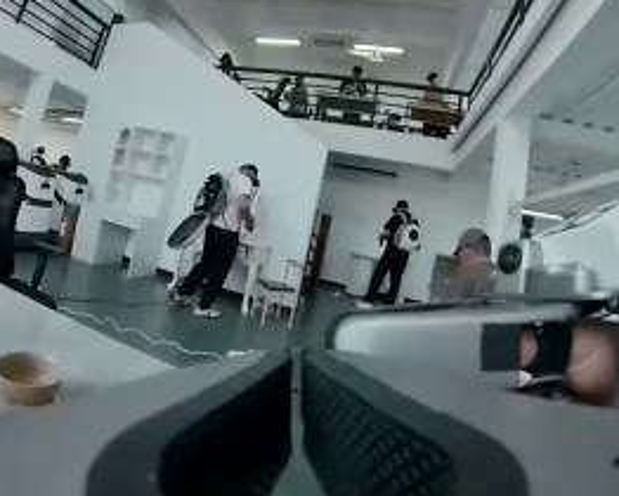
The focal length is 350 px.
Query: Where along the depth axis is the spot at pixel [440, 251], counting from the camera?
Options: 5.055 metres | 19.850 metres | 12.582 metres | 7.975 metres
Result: 5.055 metres
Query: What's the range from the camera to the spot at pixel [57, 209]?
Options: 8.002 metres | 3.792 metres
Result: 3.792 metres
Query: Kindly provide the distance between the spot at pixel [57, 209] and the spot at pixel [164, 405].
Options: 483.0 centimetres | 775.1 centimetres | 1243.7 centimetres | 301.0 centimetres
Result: 483.0 centimetres
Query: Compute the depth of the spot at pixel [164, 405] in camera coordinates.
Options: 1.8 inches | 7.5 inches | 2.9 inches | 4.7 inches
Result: 2.9 inches
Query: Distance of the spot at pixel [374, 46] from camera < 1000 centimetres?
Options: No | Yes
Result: Yes
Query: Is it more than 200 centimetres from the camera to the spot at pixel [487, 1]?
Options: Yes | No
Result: Yes
